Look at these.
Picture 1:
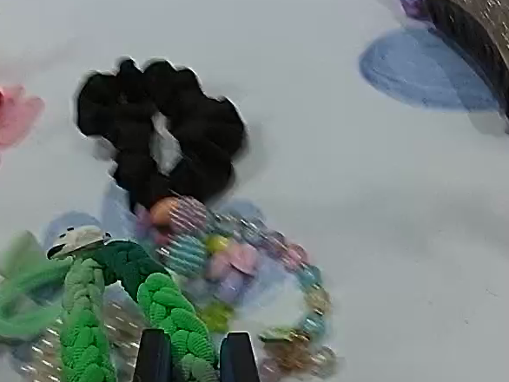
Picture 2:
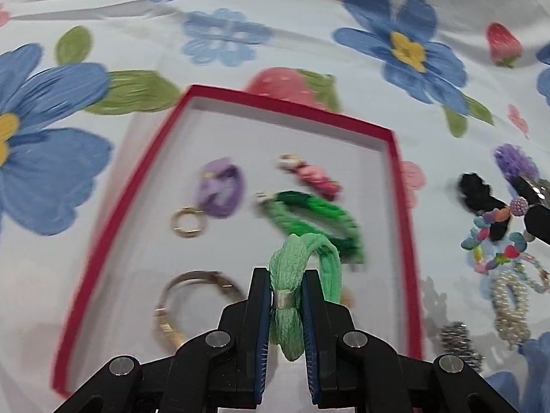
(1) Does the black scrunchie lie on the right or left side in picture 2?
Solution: right
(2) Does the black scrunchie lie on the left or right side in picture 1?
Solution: left
